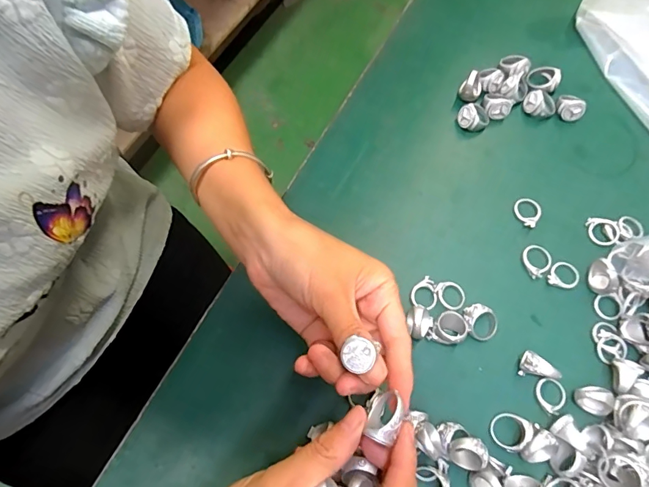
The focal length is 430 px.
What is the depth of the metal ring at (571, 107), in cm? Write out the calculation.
Edges: (555, 107), (586, 107)
True size ≈ 2.8 cm
Apparent size = 586 − 555 = 31 px
Depth = focal length × true size ÷ apparent size = 430 × 2.8 ÷ 31 = 38.8 cm
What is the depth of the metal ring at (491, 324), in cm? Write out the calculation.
Edges: (480, 303), (480, 341)
True size ≈ 2.9 cm
Apparent size = 341 − 303 = 38 px
Depth = focal length × true size ÷ apparent size = 430 × 2.9 ÷ 38 = 32.8 cm
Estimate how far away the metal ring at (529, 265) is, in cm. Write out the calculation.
Edges: (536, 244), (536, 279)
True size ≈ 2.8 cm
Apparent size = 279 − 244 = 35 px
Depth = focal length × true size ÷ apparent size = 430 × 2.8 ÷ 35 = 34.4 cm
